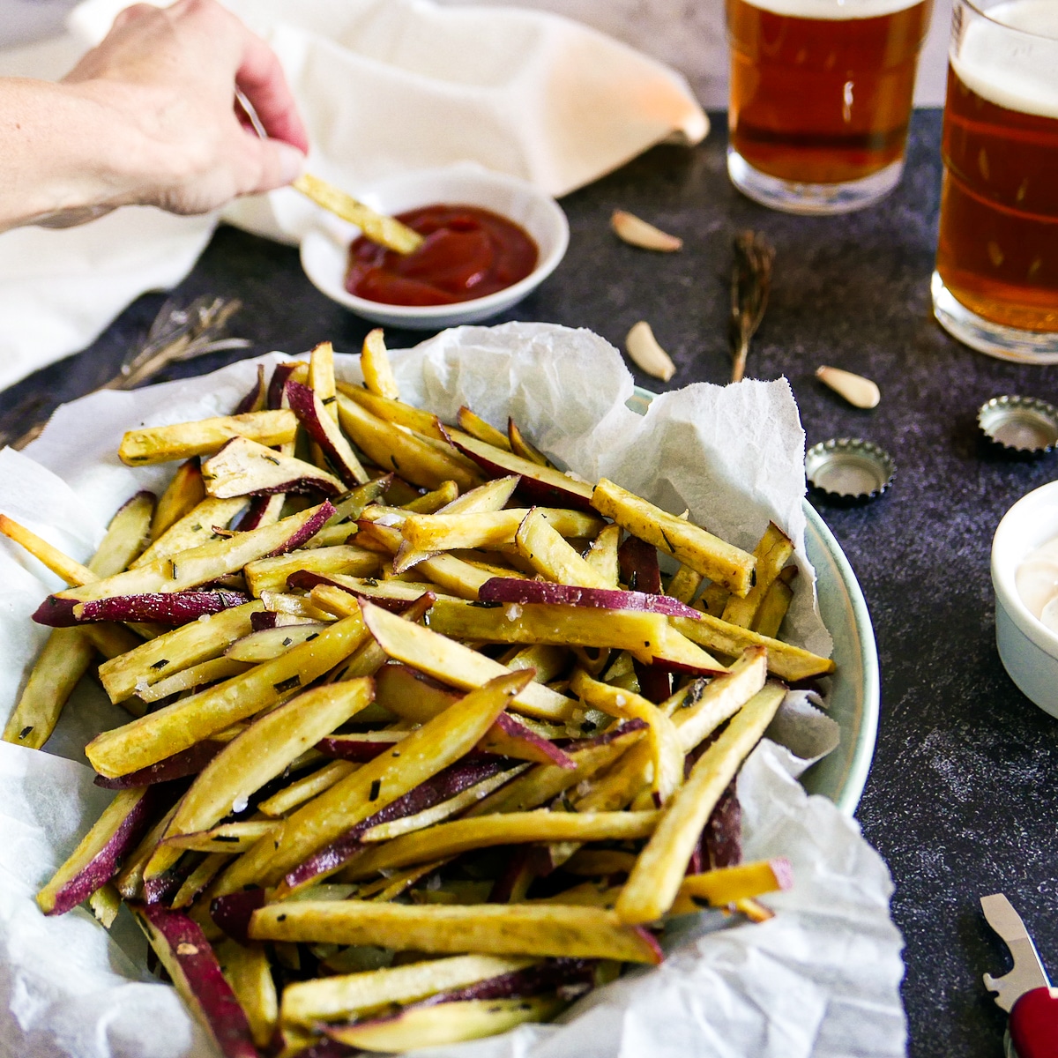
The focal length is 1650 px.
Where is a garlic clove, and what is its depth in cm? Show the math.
Pixel: (642, 233)
Opposite edges: (609, 218), (678, 249)
Size in the image = √((678 - 609)² + (249 - 218)²) = 76 px
True size ≈ 2.9 cm
Distance from the camera = focal length × true size / size in the image = 1650 × 2.9 / 76 = 63.0 cm
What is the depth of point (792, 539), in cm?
44.3
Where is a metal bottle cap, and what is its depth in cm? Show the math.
Pixel: (848, 470)
Opposite edges: (804, 465), (895, 474)
Size in the image = √((895 - 804)² + (474 - 465)²) = 91 px
True size ≈ 3.0 cm
Distance from the camera = focal length × true size / size in the image = 1650 × 3.0 / 91 = 54.4 cm
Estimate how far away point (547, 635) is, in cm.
41.9
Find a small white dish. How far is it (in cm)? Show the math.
Pixel: (433, 191)
Opposite edges: (301, 265), (564, 217)
Size in the image = √((564 - 301)² + (265 - 217)²) = 267 px
True size ≈ 9.8 cm
Distance from the camera = focal length × true size / size in the image = 1650 × 9.8 / 267 = 60.6 cm
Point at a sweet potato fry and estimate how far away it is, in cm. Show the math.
Pixel: (459, 929)
Opposite edges: (253, 920), (656, 942)
Size in the image = √((656 - 253)² + (942 - 920)²) = 404 px
True size ≈ 9.2 cm
Distance from the camera = focal length × true size / size in the image = 1650 × 9.2 / 404 = 37.6 cm
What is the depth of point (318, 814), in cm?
39.5
